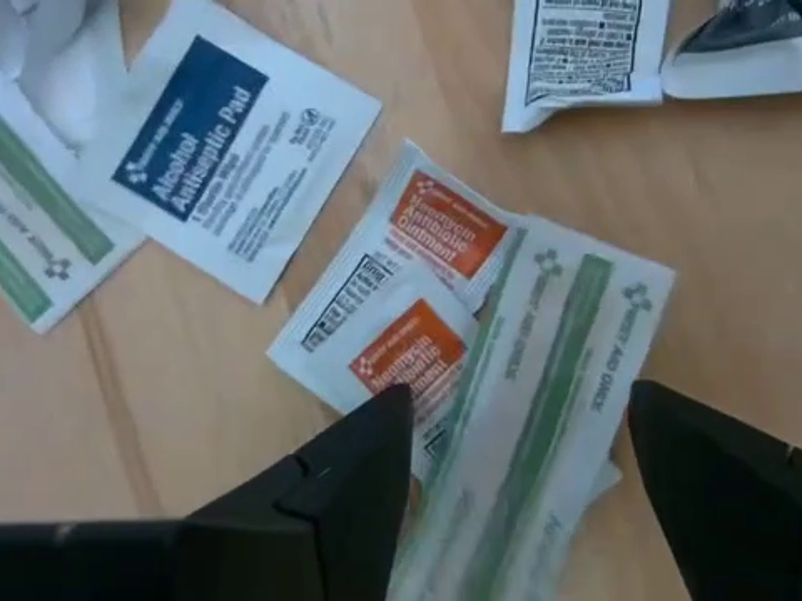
1. how much further forward from the jaw tips to the green-striped strip seen at [7, 152]
[centimeters]
2.7 cm
2. how much further forward from the jaw tips to the white printed packet seen at [216, 161]
[centimeters]
2.3 cm
3. Gripper needs to face the white printed packet seen at [216, 161]. What's the shift across and up/down in centimeters?
left by 6.4 cm, up by 4.5 cm
